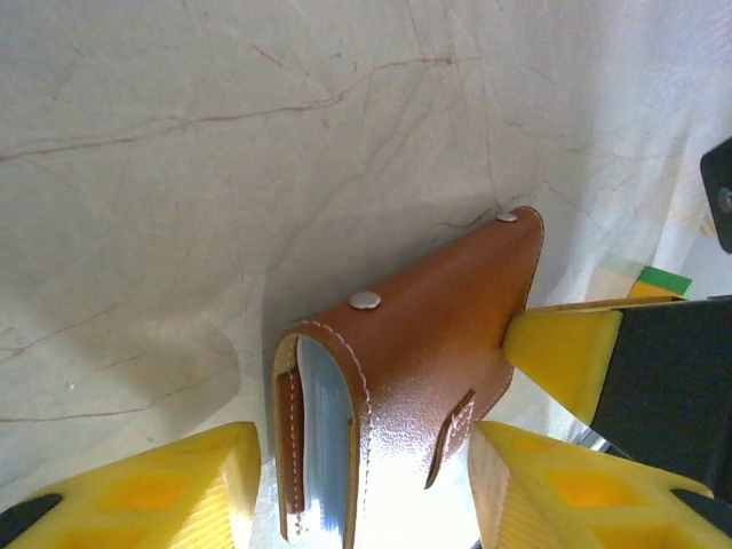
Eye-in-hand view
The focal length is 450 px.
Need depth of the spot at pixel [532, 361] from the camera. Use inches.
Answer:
Maybe 5.7 in.
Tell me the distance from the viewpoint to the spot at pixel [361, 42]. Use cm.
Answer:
Roughly 9.1 cm.
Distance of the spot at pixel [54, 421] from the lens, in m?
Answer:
I'd estimate 0.076 m.
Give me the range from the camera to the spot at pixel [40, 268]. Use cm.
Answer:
Its depth is about 6.6 cm.
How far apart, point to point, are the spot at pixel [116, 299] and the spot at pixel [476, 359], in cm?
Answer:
Roughly 10.2 cm.
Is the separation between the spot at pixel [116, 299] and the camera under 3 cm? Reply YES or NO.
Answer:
NO.
